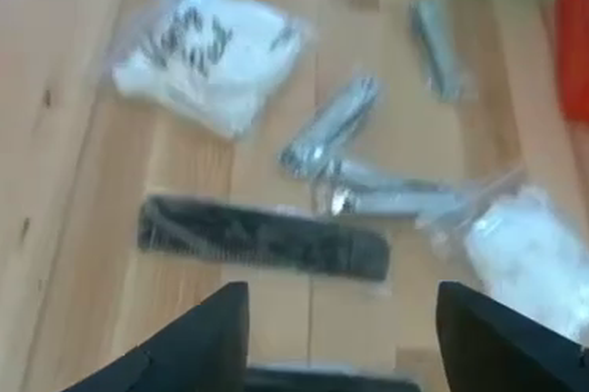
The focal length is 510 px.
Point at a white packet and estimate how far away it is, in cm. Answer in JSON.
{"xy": [209, 51], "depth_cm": 28.7}
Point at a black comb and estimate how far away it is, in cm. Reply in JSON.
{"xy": [191, 226], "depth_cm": 25.7}
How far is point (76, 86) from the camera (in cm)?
28.1
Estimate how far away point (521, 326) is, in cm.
8.2
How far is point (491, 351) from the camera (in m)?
0.081
